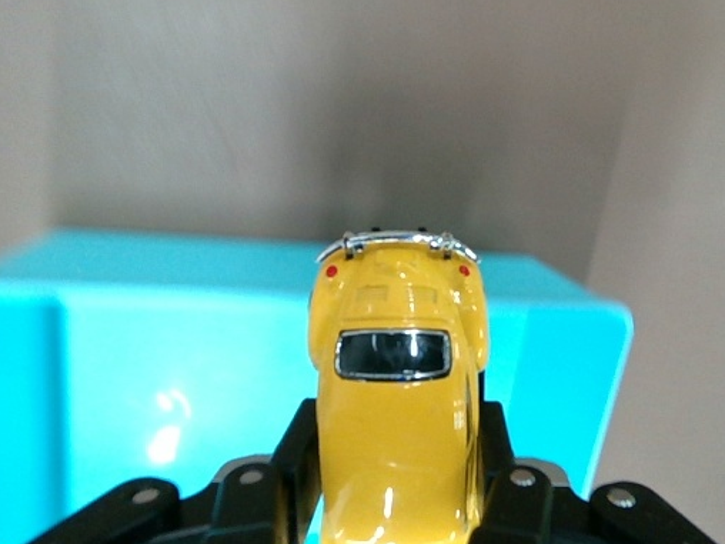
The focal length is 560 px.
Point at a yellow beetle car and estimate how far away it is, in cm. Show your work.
Location: (397, 336)
Endpoints: (318, 394), (478, 394)
Span in the image = 478 - 318 = 160 px
Physical span ≈ 3.7 cm
Distance = focal length * physical span / span in the image = 560 * 3.7 / 160 = 12.9 cm
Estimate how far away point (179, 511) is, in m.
0.111
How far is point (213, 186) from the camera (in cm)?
31.1
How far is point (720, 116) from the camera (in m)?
0.385
